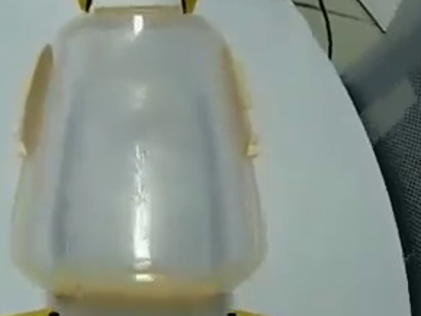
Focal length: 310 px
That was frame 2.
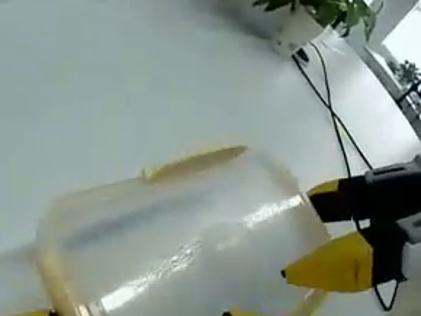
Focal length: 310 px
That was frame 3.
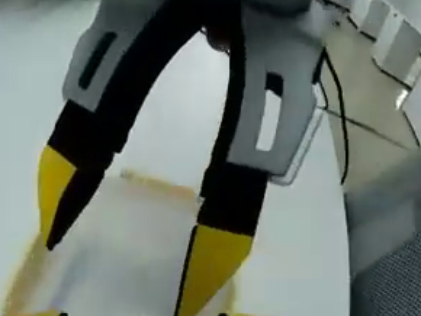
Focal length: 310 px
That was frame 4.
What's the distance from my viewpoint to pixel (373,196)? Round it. 33cm.
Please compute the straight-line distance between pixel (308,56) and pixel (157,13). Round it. 6cm.
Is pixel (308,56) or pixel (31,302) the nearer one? Pixel (308,56).
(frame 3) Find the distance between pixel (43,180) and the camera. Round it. 18cm.
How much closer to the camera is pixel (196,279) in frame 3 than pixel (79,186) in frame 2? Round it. 5cm.
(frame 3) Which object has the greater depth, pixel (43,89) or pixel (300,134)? Pixel (300,134).
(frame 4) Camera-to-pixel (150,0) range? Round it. 11cm.
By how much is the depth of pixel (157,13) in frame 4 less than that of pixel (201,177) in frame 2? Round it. 10cm.
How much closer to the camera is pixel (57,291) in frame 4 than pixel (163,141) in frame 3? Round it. 8cm.
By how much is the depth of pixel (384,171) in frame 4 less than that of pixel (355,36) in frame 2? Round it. 164cm.
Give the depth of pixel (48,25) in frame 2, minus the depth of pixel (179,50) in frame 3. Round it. -11cm.
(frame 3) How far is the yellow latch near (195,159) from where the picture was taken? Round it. 18cm.
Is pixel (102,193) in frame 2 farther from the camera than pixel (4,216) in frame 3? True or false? True.
